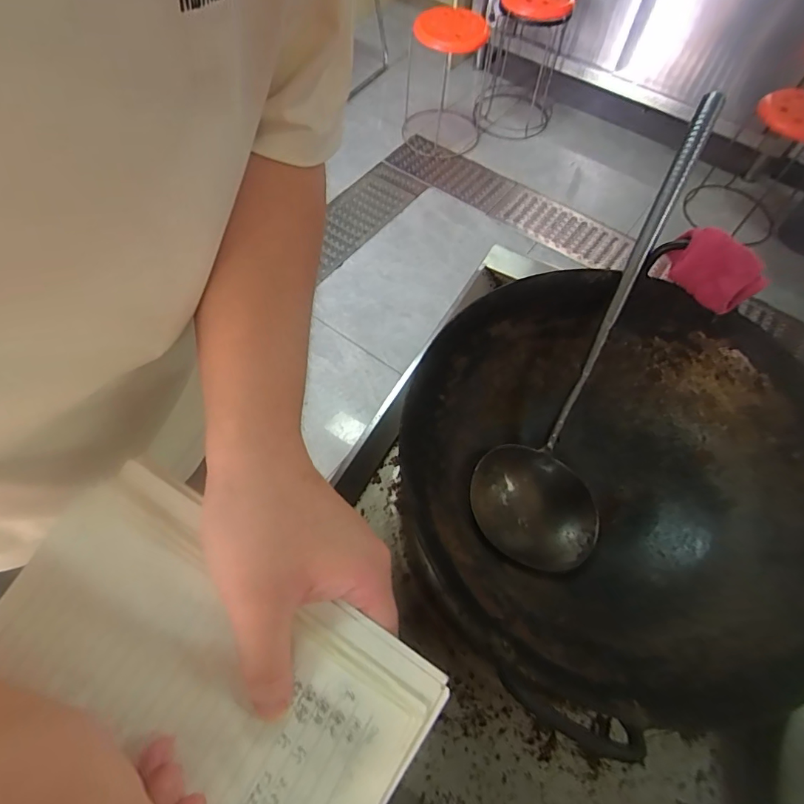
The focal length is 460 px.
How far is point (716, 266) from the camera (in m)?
0.42
